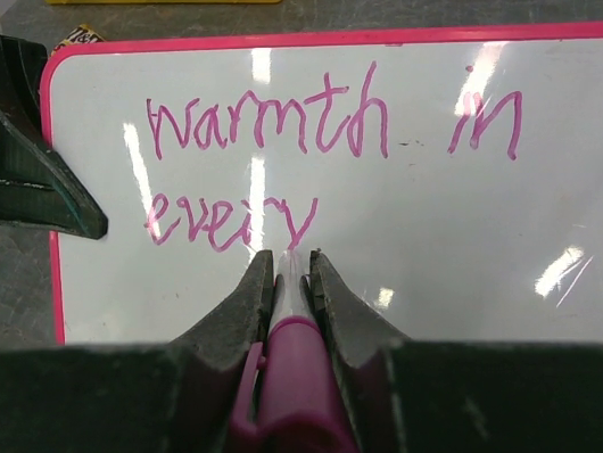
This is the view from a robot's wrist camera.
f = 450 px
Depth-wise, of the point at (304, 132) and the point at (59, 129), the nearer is the point at (304, 132).
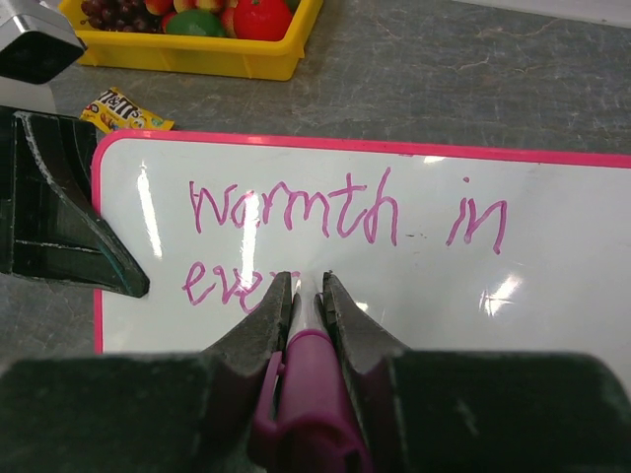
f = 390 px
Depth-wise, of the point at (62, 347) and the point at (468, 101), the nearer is the point at (62, 347).
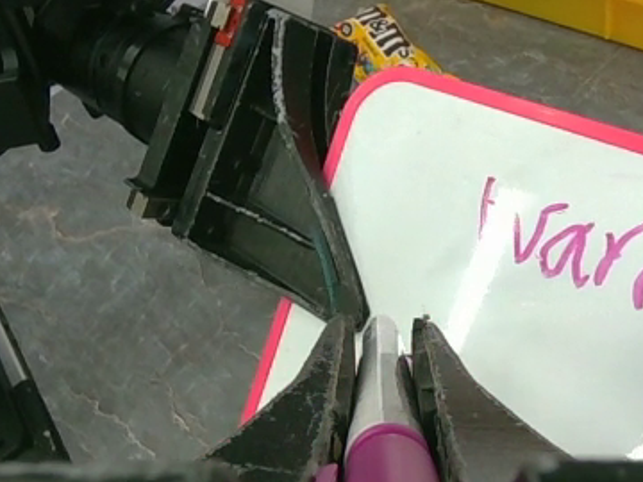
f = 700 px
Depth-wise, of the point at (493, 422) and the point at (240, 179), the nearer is the point at (493, 422).
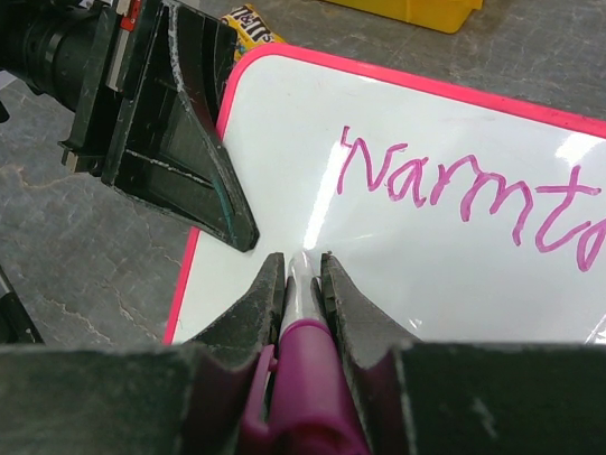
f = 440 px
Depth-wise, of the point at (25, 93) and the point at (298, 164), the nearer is the point at (298, 164).
